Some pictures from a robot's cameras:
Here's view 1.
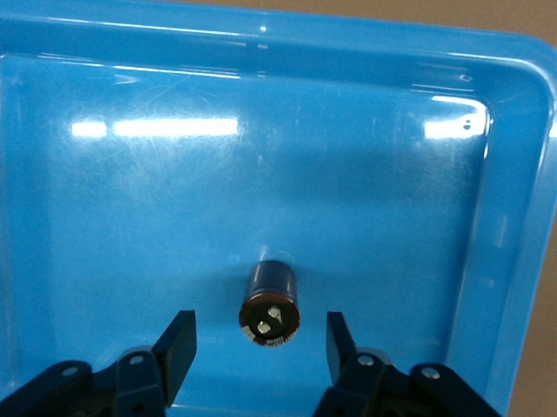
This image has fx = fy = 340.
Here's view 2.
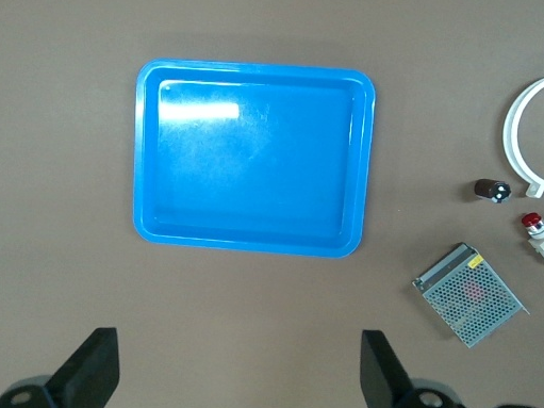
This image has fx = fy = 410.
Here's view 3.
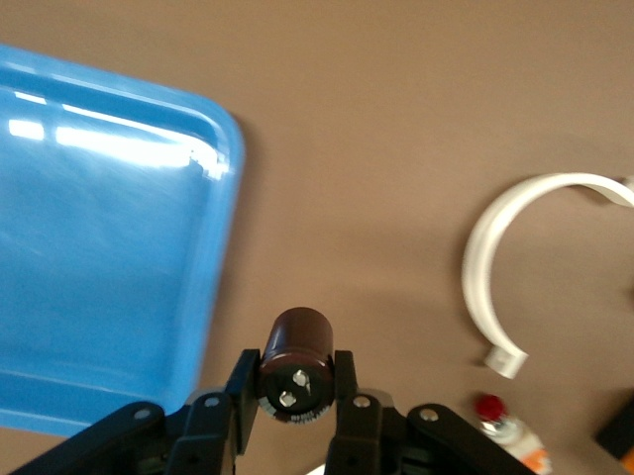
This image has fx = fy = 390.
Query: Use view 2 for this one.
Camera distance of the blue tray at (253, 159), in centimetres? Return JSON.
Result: {"value_cm": 61.2}
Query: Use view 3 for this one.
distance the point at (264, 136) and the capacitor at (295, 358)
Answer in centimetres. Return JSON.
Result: {"value_cm": 20.3}
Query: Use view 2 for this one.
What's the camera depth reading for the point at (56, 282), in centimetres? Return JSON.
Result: {"value_cm": 65.3}
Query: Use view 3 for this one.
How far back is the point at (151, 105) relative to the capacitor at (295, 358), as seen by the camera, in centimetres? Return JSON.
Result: {"value_cm": 12.2}
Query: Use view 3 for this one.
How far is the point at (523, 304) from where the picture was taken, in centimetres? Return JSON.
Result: {"value_cm": 33.2}
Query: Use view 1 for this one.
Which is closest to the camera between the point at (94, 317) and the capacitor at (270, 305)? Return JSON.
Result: {"value": "capacitor at (270, 305)"}
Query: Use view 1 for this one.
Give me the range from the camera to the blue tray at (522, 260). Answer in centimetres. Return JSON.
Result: {"value_cm": 17.9}
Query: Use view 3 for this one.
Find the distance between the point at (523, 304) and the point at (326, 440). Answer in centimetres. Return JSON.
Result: {"value_cm": 20.9}
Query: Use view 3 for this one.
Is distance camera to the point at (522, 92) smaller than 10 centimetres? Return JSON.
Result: {"value": false}
